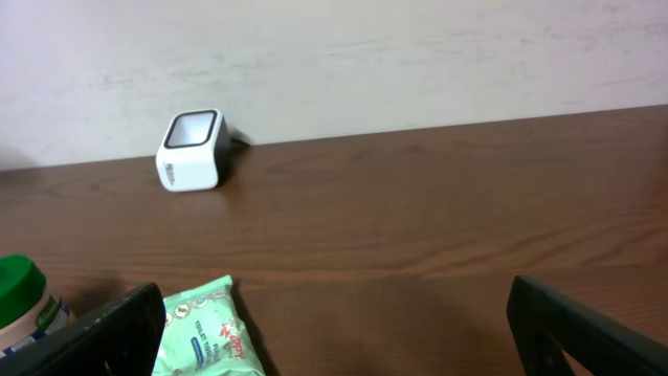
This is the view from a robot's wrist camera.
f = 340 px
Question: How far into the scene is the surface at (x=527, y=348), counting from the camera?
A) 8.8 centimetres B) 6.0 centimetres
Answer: A)

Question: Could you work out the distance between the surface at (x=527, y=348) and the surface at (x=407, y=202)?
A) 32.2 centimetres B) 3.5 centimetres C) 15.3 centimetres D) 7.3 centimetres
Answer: A)

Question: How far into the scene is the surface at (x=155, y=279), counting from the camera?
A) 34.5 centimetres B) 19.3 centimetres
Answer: A)

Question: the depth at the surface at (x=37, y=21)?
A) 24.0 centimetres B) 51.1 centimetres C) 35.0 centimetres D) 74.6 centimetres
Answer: B)

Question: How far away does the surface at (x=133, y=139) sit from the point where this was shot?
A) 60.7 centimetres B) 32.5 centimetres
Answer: A)

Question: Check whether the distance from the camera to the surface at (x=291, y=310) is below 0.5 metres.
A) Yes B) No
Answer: A)

